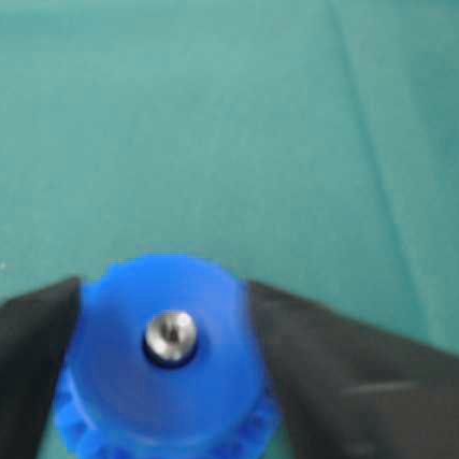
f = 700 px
### What's the actual width across the shaft?
1.3 centimetres

### Estimate the true distance between the shaft seen at (171, 334) and the small gear seen at (162, 372).
0.9 centimetres

